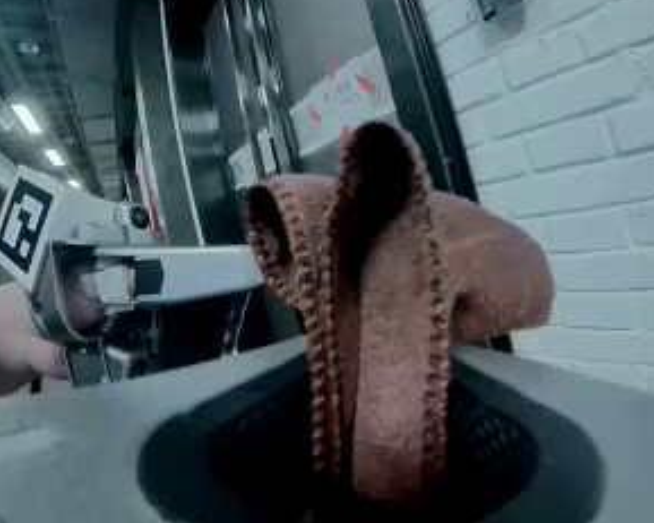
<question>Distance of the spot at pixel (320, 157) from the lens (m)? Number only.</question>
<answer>1.233</answer>
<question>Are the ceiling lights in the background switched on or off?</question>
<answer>Switched on</answer>
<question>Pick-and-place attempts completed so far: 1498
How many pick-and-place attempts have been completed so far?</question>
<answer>A total of 1498 pick-and-place attempts have been completed so far.</answer>
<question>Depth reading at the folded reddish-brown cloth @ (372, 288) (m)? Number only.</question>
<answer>0.085</answer>
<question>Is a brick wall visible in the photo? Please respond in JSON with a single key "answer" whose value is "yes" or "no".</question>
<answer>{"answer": "yes"}</answer>
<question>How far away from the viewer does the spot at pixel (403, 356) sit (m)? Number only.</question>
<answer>0.083</answer>
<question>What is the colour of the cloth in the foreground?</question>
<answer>Reddish-brown</answer>
